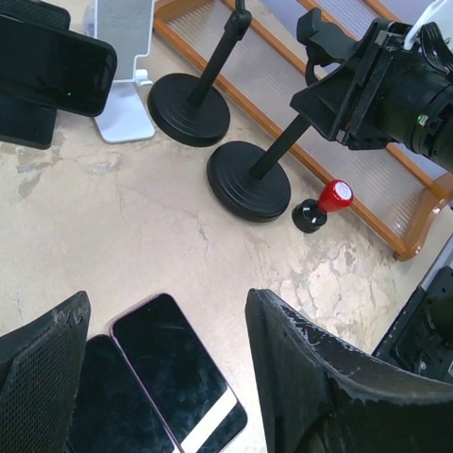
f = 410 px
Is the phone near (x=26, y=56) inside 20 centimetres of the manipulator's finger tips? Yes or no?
No
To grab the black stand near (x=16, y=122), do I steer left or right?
Left
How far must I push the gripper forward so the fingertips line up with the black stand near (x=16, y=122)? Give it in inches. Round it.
11 inches
